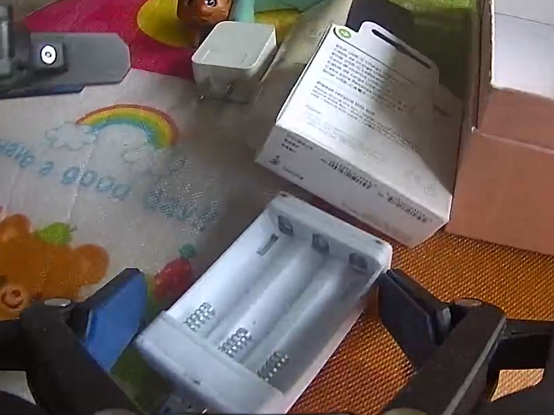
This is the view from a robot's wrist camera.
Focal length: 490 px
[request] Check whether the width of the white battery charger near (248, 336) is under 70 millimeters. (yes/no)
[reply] yes
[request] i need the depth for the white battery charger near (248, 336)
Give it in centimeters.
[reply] 12.9 centimeters, roughly.
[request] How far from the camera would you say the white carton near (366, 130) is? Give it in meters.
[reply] It's 0.176 meters away.
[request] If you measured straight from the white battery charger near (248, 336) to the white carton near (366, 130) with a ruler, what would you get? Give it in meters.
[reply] I get 0.086 meters.
